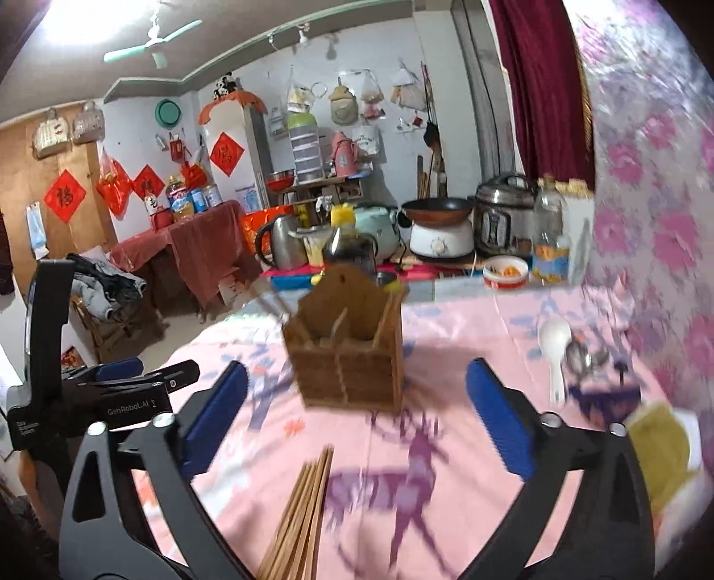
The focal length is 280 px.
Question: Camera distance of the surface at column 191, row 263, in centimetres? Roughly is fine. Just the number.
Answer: 159

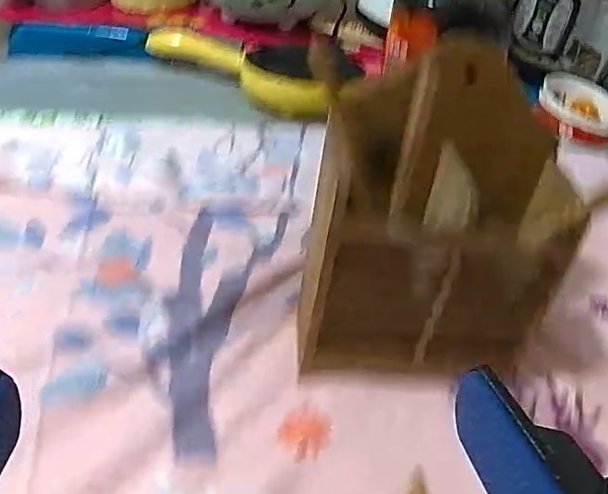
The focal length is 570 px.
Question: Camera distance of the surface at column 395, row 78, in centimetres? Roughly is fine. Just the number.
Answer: 29

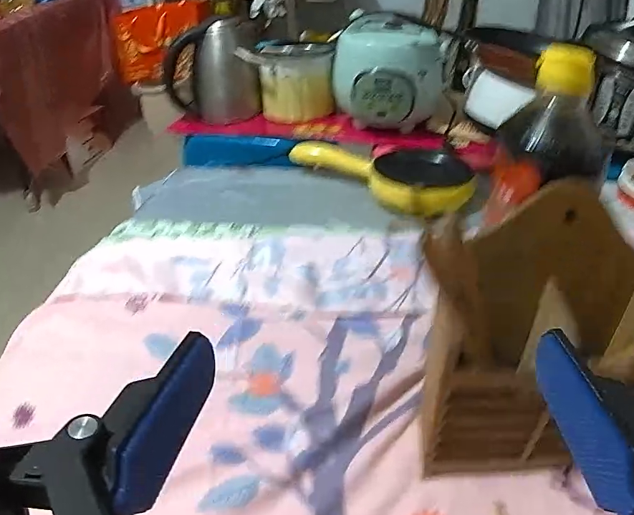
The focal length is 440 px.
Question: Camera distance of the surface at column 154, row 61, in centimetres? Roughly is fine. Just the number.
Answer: 170

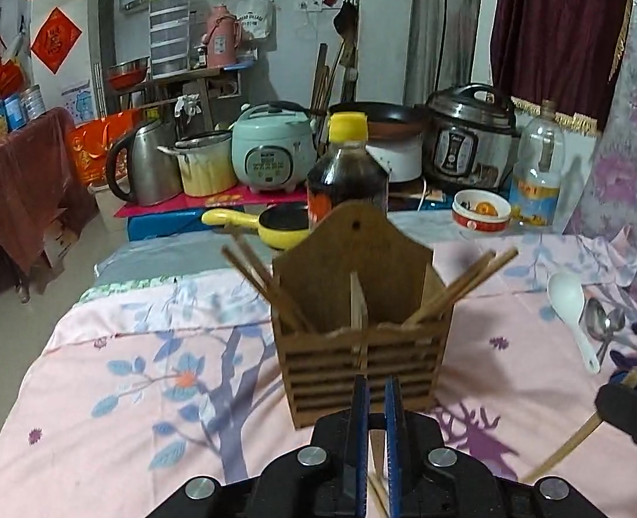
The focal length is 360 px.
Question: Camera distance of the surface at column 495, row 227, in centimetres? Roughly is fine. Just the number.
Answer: 62

